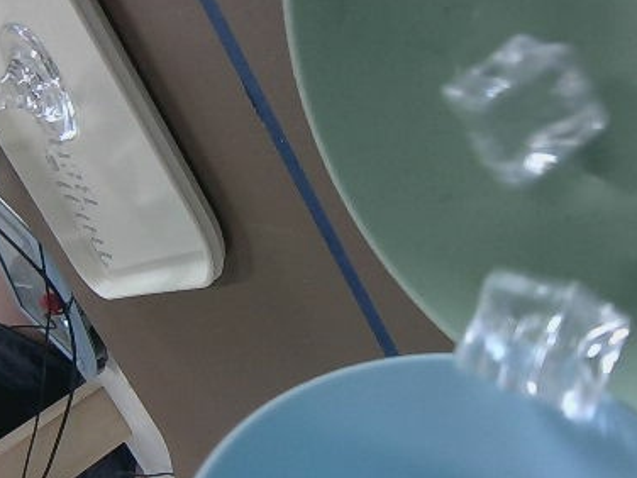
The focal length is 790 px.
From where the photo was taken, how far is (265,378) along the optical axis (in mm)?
435

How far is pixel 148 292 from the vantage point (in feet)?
1.531

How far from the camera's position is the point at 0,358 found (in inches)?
56.57

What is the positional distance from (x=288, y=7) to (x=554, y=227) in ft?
0.257

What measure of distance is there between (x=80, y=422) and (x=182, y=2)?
3.442ft

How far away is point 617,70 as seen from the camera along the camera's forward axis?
0.167 metres

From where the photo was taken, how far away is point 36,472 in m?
1.202

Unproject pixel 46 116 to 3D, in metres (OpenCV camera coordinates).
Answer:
(-0.155, -0.070, 0.465)

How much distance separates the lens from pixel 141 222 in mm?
453

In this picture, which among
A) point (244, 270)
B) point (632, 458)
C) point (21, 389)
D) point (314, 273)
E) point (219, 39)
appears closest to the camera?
point (632, 458)

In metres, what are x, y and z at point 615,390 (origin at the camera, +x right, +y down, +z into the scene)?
(0.062, 0.032, 0.159)

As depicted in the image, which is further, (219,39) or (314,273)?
(314,273)

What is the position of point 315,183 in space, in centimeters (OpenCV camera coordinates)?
(-0.1, -2.1, 29.9)

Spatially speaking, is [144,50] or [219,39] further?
[144,50]

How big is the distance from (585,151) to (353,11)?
0.062 meters

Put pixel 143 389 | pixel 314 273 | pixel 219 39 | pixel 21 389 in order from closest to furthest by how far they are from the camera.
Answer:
pixel 219 39 < pixel 314 273 < pixel 143 389 < pixel 21 389

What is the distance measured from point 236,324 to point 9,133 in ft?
0.738

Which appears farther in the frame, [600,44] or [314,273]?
[314,273]

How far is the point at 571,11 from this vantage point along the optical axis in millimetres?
168

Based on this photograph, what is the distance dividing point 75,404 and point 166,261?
870 millimetres

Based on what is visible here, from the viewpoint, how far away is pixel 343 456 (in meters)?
0.172

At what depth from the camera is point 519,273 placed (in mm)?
178

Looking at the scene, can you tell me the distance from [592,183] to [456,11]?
0.167 ft
